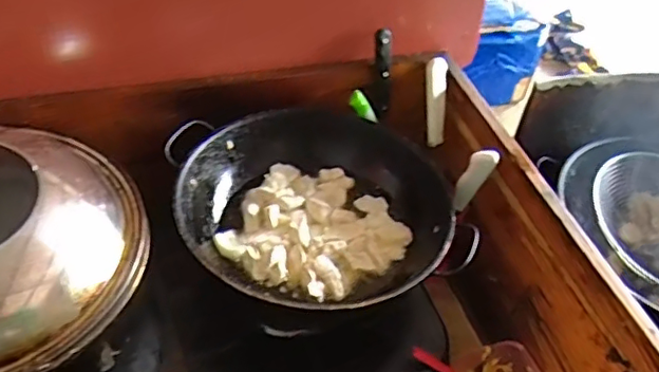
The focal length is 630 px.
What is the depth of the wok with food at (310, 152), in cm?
74.8
